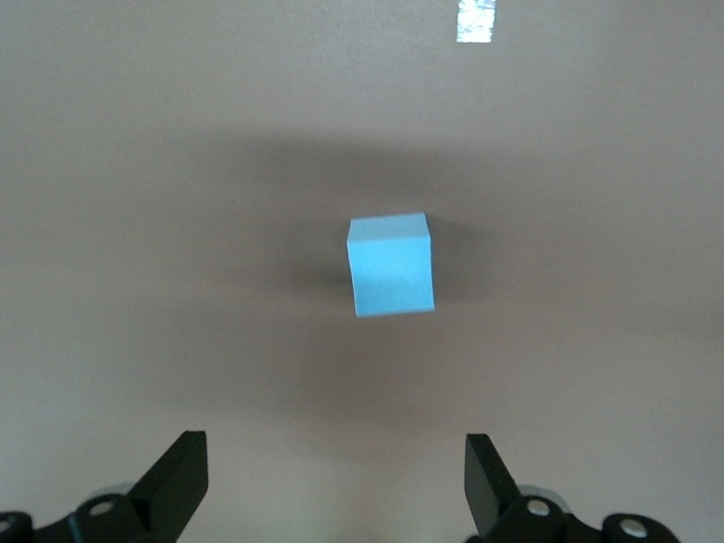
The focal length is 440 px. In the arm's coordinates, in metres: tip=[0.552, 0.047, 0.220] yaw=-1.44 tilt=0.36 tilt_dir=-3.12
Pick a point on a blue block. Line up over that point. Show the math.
Blue block: pixel (388, 248)
Going straight down, the gripper lands at: (359, 260)
Gap right in the image ≈ 0.020 m
Gap up in the image ≈ 0.009 m
Image right, in the arm's axes = (cos(yaw), sin(yaw)) = (cos(-1.44), sin(-1.44)) = (0.130, -0.991)
Image up, in the arm's axes = (-sin(yaw), cos(yaw)) = (0.991, 0.130)
Move = gap right × image right + gap up × image up = 0.020 × (0.130, -0.991) + 0.009 × (0.991, 0.130) = (0.012, -0.019) m
Target = tip + move = (0.552, 0.047) + (0.012, -0.019) = (0.564, 0.028) m
Distance to move = √(0.012² + (-0.019)²) = 0.022 m
Lined up already (within 0.02 m)? 0.022 ≥ 0.02, so no
